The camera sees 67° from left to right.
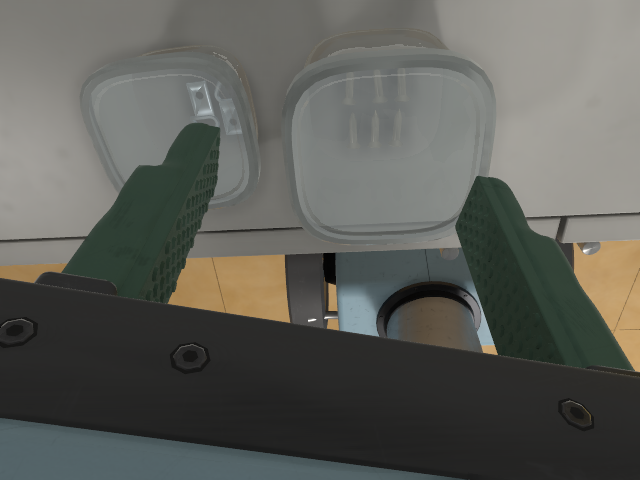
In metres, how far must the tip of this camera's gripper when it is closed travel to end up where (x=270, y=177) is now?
0.100

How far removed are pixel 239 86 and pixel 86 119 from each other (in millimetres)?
61

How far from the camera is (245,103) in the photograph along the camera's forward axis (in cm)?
18.4

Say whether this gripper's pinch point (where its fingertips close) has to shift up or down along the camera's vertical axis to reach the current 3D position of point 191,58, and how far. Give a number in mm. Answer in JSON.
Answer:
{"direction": "up", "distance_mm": 46}

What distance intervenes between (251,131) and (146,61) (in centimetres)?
4.4

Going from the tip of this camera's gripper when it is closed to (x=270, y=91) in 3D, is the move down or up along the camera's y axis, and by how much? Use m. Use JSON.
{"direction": "up", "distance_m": 0.048}

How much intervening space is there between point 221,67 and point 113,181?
6.9 centimetres

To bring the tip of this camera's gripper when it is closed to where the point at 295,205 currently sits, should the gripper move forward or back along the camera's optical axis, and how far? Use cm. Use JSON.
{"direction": "forward", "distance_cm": 3.0}

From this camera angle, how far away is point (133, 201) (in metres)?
0.104

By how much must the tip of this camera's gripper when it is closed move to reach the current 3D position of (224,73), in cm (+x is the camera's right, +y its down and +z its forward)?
(-4.2, -4.1, 2.5)

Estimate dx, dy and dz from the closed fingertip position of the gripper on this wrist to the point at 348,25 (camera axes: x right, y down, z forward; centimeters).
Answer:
(0.4, -7.1, 5.1)

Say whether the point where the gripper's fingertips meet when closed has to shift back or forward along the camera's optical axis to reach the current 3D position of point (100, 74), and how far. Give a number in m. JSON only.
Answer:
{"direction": "forward", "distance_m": 0.025}

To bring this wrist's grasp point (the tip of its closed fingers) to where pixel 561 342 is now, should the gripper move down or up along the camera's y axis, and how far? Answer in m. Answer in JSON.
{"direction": "down", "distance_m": 0.039}

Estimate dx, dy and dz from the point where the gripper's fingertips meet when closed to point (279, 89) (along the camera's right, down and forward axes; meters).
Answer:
(-0.026, -0.049, 0.068)

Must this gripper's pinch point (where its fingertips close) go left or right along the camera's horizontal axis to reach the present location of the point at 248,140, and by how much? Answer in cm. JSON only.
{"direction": "left", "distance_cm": 3.6}

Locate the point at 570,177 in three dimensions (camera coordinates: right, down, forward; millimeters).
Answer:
(125, -31, 241)

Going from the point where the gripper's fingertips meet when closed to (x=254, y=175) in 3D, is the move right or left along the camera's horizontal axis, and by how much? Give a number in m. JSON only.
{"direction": "left", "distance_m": 0.035}

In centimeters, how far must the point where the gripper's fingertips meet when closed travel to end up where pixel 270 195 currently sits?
10.6

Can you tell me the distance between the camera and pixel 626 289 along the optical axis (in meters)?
1.355

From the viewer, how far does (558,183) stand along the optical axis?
243 mm
